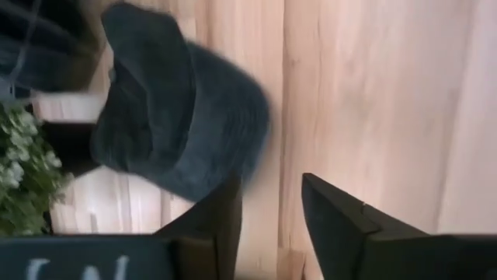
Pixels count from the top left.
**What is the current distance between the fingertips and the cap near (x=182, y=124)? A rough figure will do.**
15 cm

